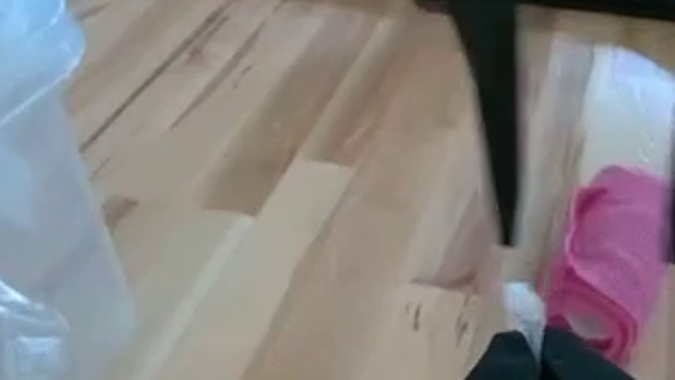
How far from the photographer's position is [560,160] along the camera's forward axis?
0.408 metres

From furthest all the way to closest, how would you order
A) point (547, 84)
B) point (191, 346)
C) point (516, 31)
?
point (547, 84) > point (191, 346) > point (516, 31)

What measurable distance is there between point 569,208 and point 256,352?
7.19 inches

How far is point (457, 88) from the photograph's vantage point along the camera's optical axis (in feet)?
1.552

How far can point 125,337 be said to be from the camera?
341mm

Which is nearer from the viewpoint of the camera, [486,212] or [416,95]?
[486,212]

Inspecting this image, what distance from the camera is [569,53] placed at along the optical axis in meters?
0.493

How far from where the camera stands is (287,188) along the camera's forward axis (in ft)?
1.354

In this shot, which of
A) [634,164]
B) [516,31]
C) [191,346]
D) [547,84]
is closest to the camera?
[516,31]

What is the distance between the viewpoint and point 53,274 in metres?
0.305

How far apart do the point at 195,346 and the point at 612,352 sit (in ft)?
0.622

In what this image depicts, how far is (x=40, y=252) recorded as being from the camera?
11.60 inches

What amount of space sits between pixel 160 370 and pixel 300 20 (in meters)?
0.318

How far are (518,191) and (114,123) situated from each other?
35.7 centimetres

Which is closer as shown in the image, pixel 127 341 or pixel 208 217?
pixel 127 341

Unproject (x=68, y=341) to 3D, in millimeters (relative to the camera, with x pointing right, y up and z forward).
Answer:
(-115, -67, 324)

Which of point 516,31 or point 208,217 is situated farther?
point 208,217

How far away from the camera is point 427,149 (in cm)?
42.7

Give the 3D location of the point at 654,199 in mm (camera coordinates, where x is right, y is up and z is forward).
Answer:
(155, -4, 328)

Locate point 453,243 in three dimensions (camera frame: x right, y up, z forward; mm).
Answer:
(61, -28, 366)

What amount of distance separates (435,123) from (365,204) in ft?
0.279

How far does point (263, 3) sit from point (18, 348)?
0.360m

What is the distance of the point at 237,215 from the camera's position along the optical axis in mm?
400
